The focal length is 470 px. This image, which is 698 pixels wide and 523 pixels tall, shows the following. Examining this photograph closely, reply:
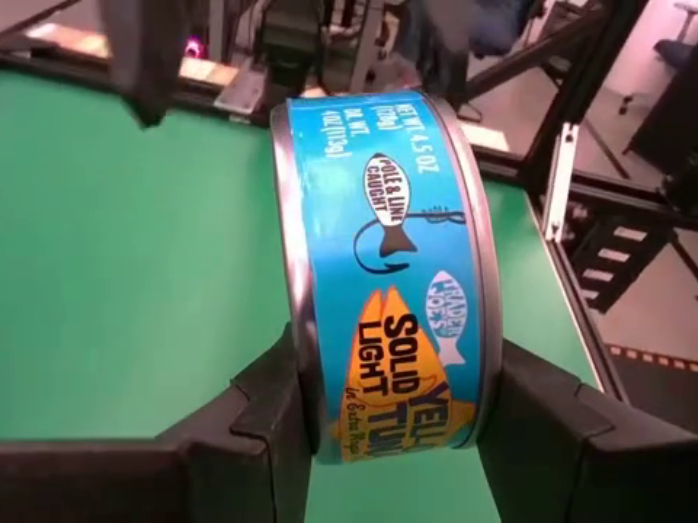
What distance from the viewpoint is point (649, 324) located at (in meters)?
1.782

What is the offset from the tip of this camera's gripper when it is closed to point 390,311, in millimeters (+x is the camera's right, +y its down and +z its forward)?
(-2, -12, -31)

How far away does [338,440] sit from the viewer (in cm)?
8.3

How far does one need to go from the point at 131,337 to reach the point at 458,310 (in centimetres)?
33.3

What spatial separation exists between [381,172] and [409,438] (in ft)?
0.159

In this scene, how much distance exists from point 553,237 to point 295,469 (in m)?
0.581

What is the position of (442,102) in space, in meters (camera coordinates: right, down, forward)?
(0.019, -0.032, 0.096)

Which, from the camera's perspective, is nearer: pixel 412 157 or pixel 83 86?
pixel 412 157

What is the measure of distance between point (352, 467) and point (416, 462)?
0.155ft

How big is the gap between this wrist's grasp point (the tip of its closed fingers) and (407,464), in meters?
0.252

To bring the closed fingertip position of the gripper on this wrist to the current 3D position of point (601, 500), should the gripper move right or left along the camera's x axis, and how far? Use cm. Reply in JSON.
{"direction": "right", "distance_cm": 2.0}

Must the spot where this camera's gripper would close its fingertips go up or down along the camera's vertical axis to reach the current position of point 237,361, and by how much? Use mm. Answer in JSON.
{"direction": "down", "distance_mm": 56}

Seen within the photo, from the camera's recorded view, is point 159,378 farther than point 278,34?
No

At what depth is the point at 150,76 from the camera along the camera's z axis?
0.099 metres

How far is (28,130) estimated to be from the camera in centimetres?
52.4

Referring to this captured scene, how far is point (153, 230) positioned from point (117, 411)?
7.55 inches

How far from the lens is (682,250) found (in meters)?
2.265

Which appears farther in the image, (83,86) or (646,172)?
(646,172)

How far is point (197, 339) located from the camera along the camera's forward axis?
0.365 meters

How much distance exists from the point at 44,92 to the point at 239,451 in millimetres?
704

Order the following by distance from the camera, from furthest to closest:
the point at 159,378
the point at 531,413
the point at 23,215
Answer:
the point at 23,215 > the point at 159,378 > the point at 531,413

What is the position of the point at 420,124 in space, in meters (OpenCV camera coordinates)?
(0.014, -0.026, 0.089)

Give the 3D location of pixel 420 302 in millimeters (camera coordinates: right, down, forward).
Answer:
(12, 7, 79)

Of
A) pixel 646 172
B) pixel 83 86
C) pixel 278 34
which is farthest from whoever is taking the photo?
pixel 646 172

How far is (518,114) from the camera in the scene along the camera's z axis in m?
3.031

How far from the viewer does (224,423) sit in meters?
0.061

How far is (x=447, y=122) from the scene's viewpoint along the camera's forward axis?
9.0 centimetres
